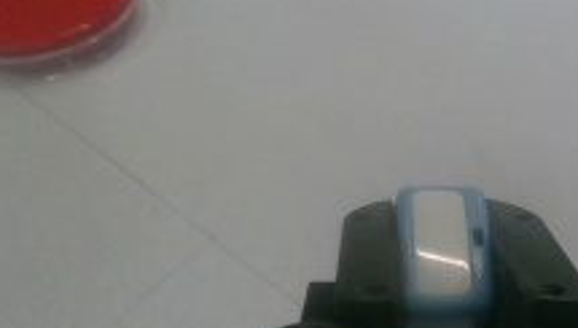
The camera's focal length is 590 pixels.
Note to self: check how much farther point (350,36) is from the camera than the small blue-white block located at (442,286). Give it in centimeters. 17.1 cm
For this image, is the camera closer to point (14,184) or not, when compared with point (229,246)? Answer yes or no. No
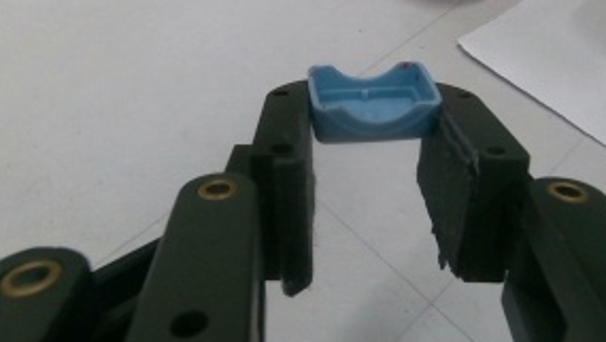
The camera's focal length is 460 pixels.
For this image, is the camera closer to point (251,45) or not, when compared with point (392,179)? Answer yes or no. No
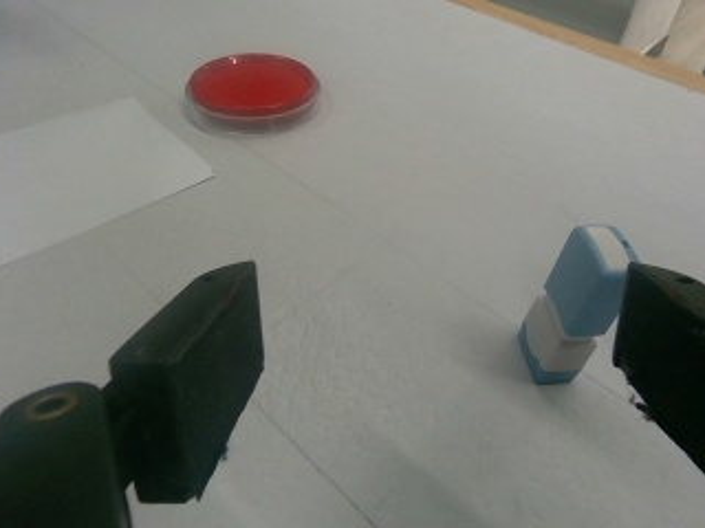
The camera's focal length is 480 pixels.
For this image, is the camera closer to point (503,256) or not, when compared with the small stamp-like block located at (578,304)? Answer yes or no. No
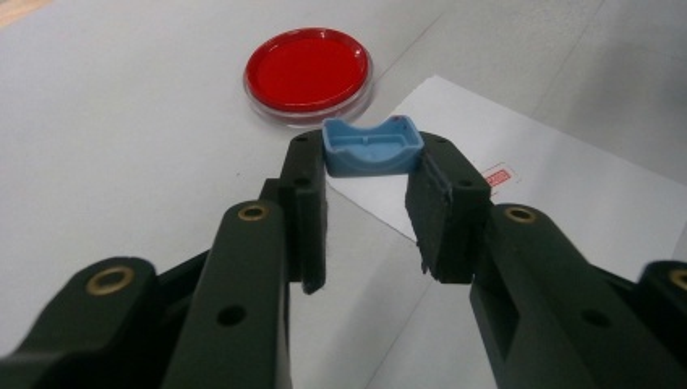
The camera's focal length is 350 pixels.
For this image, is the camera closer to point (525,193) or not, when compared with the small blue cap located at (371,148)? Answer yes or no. No
